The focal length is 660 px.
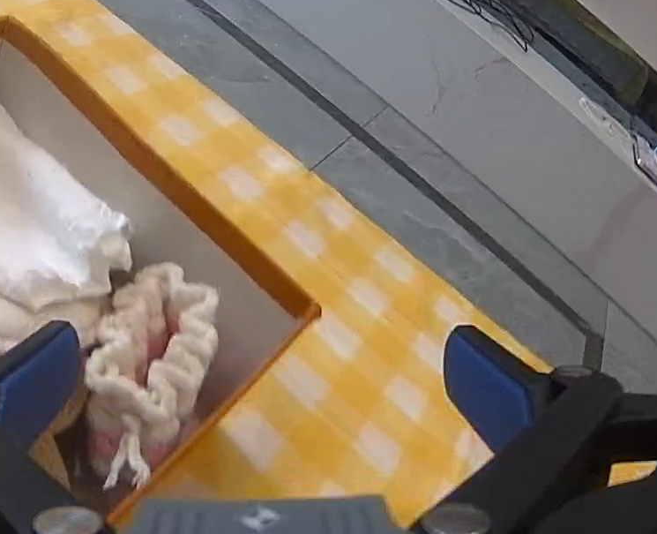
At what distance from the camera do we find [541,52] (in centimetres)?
167.7

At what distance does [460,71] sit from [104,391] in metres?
1.486

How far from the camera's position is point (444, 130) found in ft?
5.412

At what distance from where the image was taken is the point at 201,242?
290 millimetres

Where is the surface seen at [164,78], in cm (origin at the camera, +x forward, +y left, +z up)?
(52.3, 13.6, 15.5)

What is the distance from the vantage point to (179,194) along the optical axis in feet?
0.938

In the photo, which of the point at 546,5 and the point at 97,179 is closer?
the point at 97,179

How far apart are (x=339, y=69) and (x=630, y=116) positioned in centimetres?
83.1

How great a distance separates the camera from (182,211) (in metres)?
0.288

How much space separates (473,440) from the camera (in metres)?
0.450

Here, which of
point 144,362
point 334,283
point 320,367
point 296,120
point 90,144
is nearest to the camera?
point 144,362

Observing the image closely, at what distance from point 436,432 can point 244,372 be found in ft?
0.592

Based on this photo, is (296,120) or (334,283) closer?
(334,283)

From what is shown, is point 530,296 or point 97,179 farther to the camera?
point 530,296

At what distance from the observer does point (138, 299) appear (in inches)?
10.60

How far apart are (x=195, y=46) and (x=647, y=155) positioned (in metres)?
1.193

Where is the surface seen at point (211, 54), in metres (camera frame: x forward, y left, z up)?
(1.396, 0.258, 0.469)

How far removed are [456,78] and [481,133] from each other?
0.497 ft

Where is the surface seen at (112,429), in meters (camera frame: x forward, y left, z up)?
(0.240, 0.081, -0.064)

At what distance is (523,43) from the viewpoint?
5.434 feet

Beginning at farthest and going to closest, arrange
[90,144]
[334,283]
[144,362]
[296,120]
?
[296,120] → [334,283] → [90,144] → [144,362]

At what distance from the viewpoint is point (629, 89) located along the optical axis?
165.1 centimetres

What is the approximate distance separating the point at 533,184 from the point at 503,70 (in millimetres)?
302
